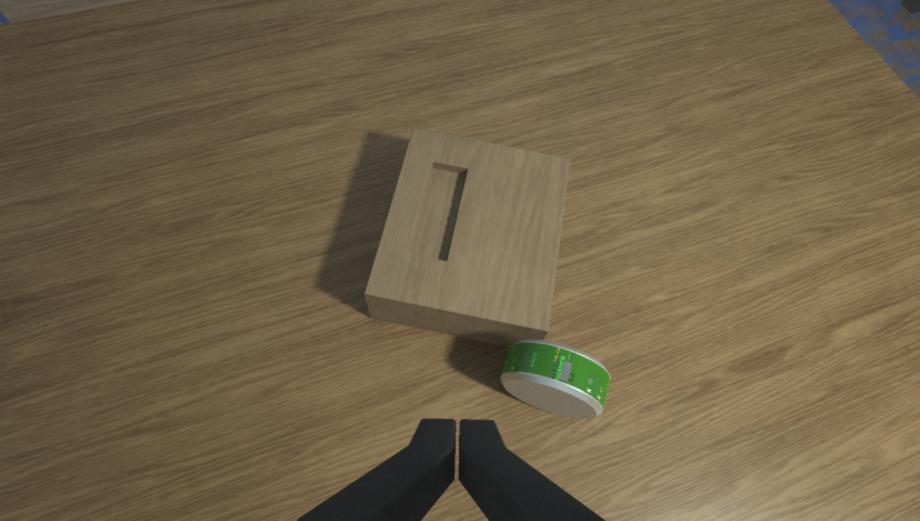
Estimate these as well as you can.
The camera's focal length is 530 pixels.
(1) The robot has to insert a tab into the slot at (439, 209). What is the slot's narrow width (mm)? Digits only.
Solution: 34
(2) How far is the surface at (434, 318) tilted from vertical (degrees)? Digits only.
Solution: 0
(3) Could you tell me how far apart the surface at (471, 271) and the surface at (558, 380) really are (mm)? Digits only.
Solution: 117
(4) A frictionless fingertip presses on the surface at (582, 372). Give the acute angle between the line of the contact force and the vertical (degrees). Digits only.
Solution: 17
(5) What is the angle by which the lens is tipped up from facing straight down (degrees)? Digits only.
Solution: 26
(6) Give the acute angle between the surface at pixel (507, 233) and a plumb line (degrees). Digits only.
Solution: 90
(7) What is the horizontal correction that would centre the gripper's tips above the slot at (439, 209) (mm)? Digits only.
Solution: 228
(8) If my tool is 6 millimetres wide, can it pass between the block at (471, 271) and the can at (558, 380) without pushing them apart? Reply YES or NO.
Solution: YES
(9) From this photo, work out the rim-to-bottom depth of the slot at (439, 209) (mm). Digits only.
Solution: 10
